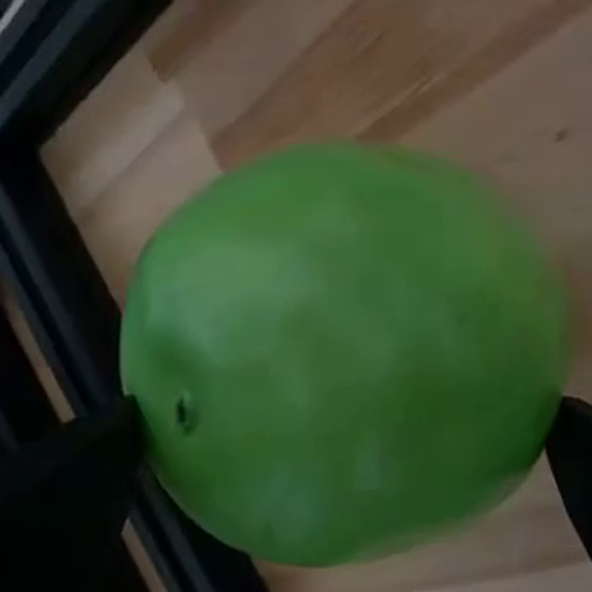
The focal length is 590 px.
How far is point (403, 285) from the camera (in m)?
0.087
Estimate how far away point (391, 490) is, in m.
0.088
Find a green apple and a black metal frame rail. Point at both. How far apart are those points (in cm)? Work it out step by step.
Green apple: pixel (342, 351), depth ≈ 8.6 cm
Black metal frame rail: pixel (42, 267), depth ≈ 19.0 cm
Offset in the image plane ≈ 9.4 cm
Depth offset = 19.0 - 8.6 = 10.4 cm
Distance = √(offset in the image plane² + depth offset²) = √(9.4² + 10.4²) = 14.0 cm
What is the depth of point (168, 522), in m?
0.184
